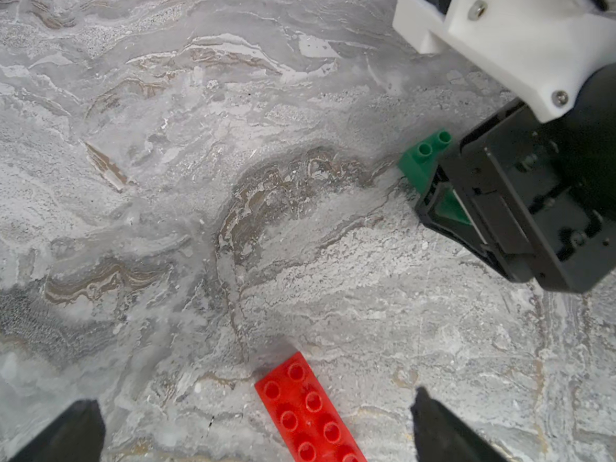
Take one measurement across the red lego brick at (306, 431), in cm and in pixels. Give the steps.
Real span ≈ 3.1 cm
Endpoints: (286, 444), (337, 413)
Span in pixels = √((337 - 286)² + (444 - 413)²) = 60 px
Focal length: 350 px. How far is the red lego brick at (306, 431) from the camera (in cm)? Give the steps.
Distance from the camera = focal length · real span / span in pixels = 350 · 3.1 / 60 = 18.1 cm
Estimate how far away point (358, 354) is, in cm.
21.4
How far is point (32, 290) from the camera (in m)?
0.24
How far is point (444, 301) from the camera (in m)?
0.22
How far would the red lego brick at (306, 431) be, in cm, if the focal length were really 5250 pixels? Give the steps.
Distance from the camera = focal length · real span / span in pixels = 5250 · 3.1 / 60 = 271.2 cm
